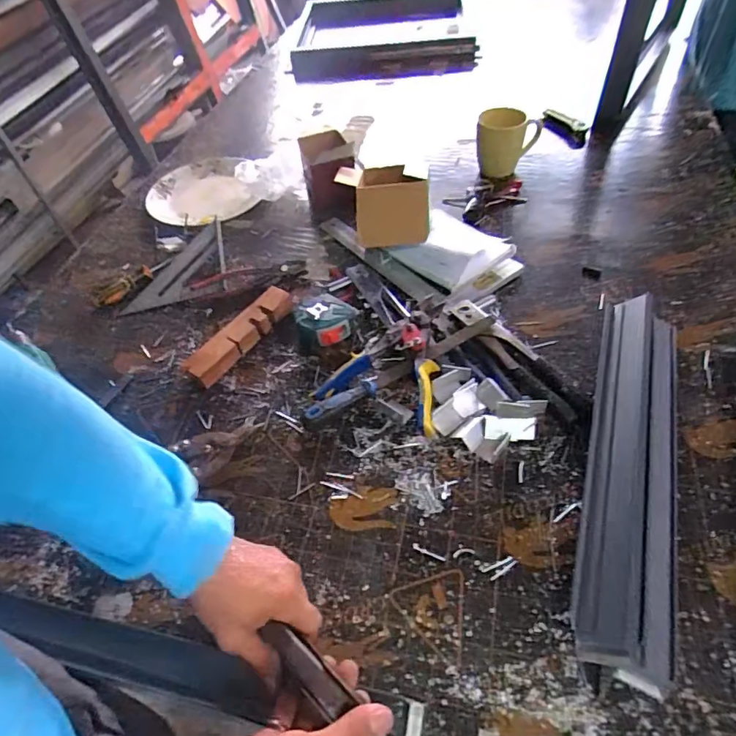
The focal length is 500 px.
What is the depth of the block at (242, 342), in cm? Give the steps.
Edge pixels: (193, 377), (288, 292)
Real size across the line of sight ≈ 19.5 cm
Size in the image = √((288 − 193)² + (377 − 292)²) = 127 px
Depth = focal length × real size ÷ size in the image = 500 × 19.5 ÷ 127 = 76.8 cm
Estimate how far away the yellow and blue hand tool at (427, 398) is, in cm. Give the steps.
Edge pixels: (428, 358), (428, 438)
Real size across the line of sight ≈ 10.3 cm
Size in the image = 438 − 358 = 80 px
Depth = focal length × real size ÷ size in the image = 500 × 10.3 ÷ 80 = 64.4 cm
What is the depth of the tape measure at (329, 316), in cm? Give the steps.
Edge pixels: (293, 314), (358, 314)
Real size across the line of sight ≈ 9.9 cm
Size in the image = 358 − 293 = 65 px
Depth = focal length × real size ÷ size in the image = 500 × 9.9 ÷ 65 = 76.2 cm
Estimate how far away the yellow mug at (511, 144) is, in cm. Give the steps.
Edge pixels: (504, 107), (504, 180)
Real size across the line of sight ≈ 14.5 cm
Size in the image = 180 − 107 = 73 px
Depth = focal length × real size ÷ size in the image = 500 × 14.5 ÷ 73 = 99.3 cm
